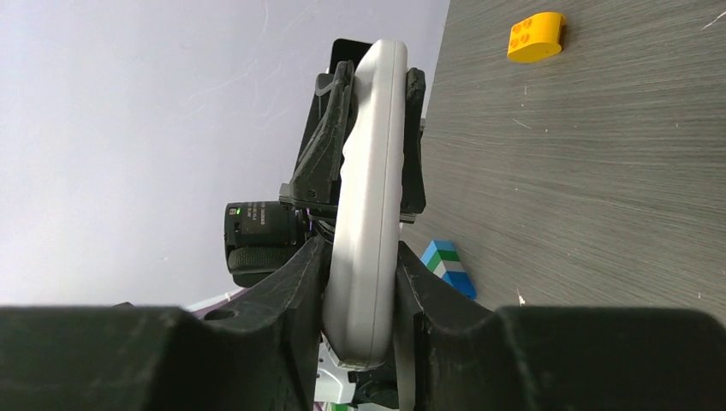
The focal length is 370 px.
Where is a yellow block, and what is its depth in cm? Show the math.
Location: (535, 33)
Endpoints: (510, 33), (559, 40)
Size in pixels = sqrt((559 - 510)^2 + (40 - 33)^2) = 49 px
Real size: about 5.3 cm
Depth = focal length * real size / size in pixels = 370 * 5.3 / 49 = 40.0 cm
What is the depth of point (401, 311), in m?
0.092
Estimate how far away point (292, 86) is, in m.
0.660
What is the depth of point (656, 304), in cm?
28.1
